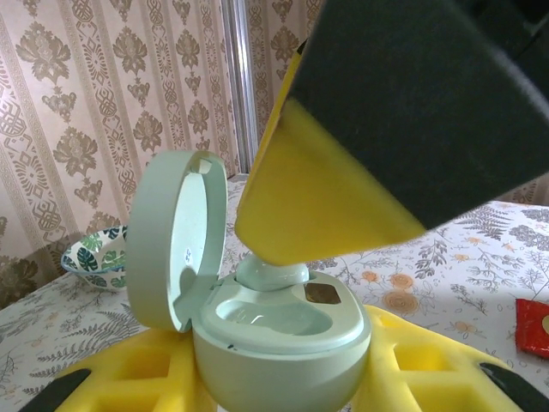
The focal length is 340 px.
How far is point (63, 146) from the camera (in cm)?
48.0
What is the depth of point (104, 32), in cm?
51.1
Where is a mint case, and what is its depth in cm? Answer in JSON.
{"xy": [283, 352], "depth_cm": 5.8}
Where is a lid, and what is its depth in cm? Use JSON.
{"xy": [184, 241], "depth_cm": 8.6}
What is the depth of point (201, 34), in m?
0.69
